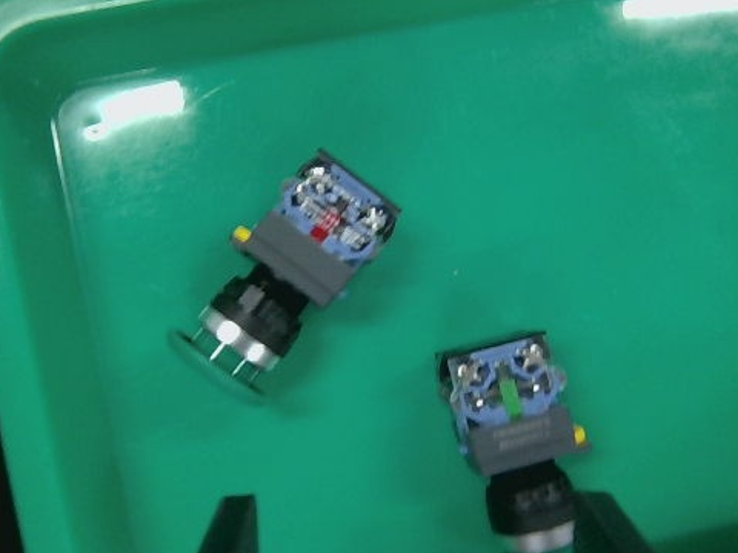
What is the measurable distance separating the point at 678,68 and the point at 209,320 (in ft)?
0.61

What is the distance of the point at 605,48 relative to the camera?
0.832ft

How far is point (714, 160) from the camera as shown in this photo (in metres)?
0.26

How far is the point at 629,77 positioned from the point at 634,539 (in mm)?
182

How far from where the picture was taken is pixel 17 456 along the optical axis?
21.3 cm

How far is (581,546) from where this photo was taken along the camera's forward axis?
0.459ft

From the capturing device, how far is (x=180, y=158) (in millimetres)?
243

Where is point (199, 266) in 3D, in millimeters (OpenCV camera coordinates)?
(-58, -3, 243)

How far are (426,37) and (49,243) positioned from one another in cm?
14.6

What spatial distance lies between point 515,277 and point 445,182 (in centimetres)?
4.2

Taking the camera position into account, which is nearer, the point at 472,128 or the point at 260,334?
the point at 260,334

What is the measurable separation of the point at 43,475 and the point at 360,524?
4.06 inches

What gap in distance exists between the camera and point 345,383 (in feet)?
0.81

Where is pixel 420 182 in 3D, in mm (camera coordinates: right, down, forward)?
(18, -33, 248)

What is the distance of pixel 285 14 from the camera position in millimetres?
231

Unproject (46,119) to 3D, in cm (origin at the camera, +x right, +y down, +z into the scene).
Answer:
(-10.8, -5.3, 23.8)

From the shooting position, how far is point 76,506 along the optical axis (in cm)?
22.0

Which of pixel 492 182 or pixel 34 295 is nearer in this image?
pixel 34 295

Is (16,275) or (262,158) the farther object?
(262,158)

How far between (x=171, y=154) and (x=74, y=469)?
10.7 centimetres

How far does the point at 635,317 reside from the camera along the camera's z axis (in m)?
0.25
